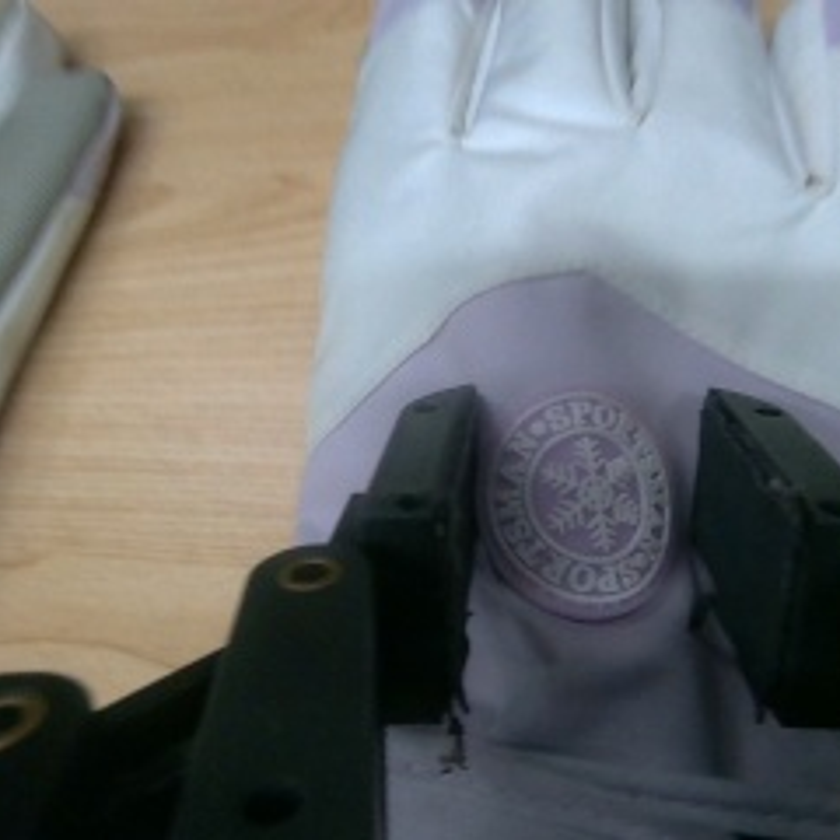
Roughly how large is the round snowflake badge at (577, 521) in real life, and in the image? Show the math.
Actual size ≈ 2.8 cm
Opposite edges: (577, 393), (577, 617)
Apparent size = 617 - 393 = 224 px
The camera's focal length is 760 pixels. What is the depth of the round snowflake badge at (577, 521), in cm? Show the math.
Distance from the camera = focal length · actual size / apparent size = 760 · 2.8 / 224 = 9.5 cm
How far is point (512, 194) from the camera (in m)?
0.121
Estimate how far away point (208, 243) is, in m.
0.183
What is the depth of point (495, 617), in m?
0.093
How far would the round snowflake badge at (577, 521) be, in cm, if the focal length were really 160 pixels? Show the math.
Distance from the camera = focal length · actual size / apparent size = 160 · 2.8 / 224 = 2.0 cm
